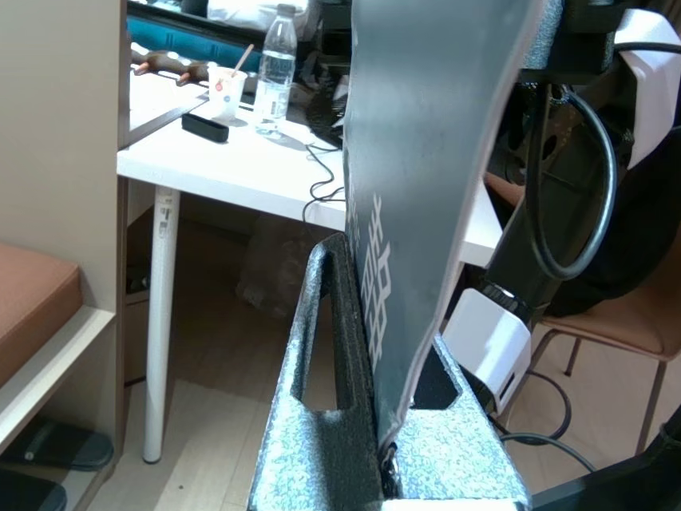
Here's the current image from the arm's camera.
Input: between the bottle near x=276, y=61 and point x=141, y=43 which is further from camera
Output: point x=141, y=43
Input: Point x=45, y=63 is how far from the camera in inches? Just the number.
Output: 27.8
Input: Which of point x=166, y=451 and point x=0, y=139 is the camera farther from?
Output: point x=166, y=451
Input: How far is point x=101, y=168 from me, looking through this camera in inches? Just the number.
Output: 30.3
